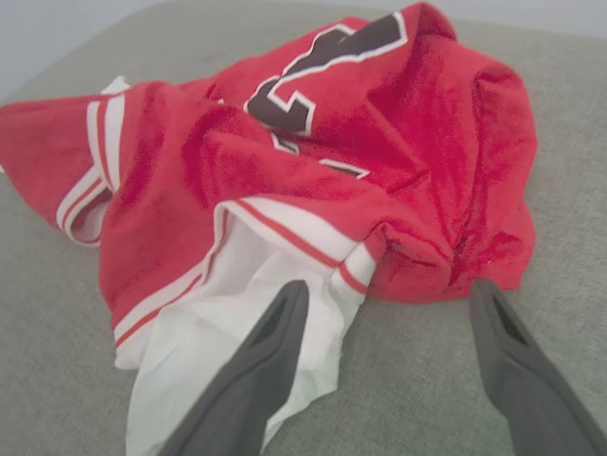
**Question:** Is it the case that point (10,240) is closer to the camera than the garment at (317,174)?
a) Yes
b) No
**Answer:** b

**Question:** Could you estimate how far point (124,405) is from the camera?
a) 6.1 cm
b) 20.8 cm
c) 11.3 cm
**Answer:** b

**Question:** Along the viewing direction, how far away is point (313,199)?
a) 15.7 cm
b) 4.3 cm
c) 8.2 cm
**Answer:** a

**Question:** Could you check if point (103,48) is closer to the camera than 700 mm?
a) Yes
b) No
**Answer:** a

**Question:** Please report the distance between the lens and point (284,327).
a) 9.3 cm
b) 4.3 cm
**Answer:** a

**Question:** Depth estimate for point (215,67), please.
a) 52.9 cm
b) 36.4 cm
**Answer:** b

